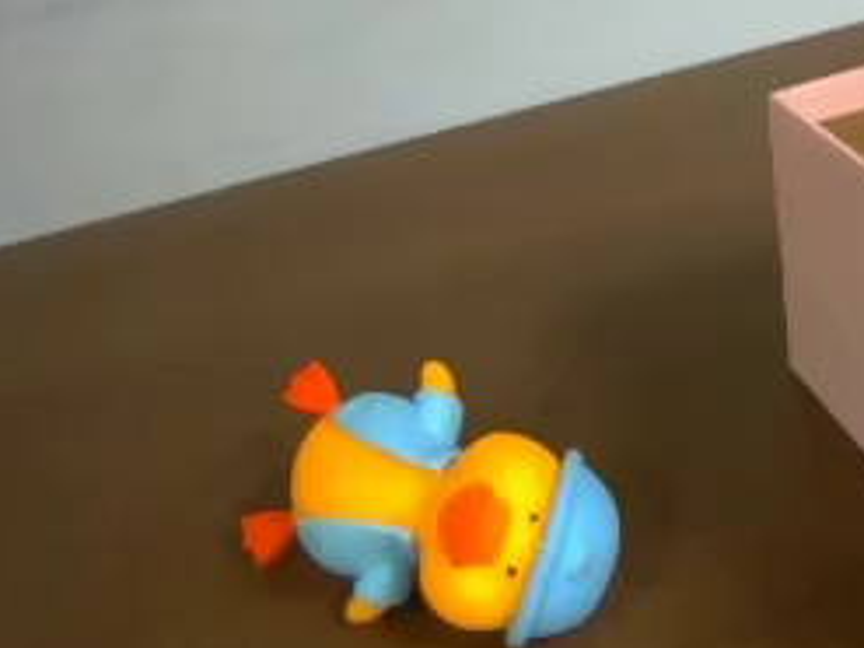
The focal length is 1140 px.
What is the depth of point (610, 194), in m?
0.526
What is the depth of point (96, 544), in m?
0.384
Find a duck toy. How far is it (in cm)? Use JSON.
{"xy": [473, 523], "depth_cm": 29.1}
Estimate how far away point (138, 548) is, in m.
0.378
